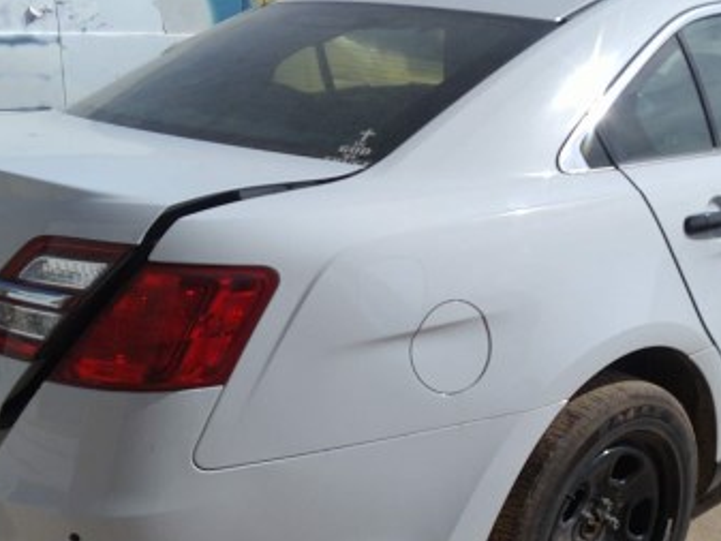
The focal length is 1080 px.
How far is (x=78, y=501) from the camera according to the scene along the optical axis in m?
1.85

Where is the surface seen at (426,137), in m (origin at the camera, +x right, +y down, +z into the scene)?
(0.14, -0.28, 2.27)

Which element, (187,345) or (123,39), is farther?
(123,39)

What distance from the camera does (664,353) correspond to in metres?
2.58

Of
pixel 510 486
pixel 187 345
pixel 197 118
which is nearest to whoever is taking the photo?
pixel 187 345

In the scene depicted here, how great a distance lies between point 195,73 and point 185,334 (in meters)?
1.26

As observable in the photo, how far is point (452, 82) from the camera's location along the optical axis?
8.04 ft

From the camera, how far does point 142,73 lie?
10.2ft

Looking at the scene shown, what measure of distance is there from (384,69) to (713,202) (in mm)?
876

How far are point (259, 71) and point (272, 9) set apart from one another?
535mm

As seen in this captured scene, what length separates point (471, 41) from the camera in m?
2.62

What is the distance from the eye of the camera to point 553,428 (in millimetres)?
2291

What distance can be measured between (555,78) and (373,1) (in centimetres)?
77

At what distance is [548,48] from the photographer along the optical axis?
2.52 m

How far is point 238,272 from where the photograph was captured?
1871mm

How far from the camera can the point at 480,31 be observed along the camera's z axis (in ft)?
8.75

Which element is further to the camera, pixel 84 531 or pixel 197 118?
pixel 197 118

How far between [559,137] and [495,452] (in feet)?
2.40

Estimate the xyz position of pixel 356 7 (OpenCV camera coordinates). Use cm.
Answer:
(-1, -72, 304)

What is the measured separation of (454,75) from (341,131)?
1.00 ft

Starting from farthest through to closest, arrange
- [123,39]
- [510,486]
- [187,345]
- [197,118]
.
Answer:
[123,39] > [197,118] > [510,486] > [187,345]

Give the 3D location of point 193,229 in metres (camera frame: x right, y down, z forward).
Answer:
(-0.28, -0.07, 1.89)
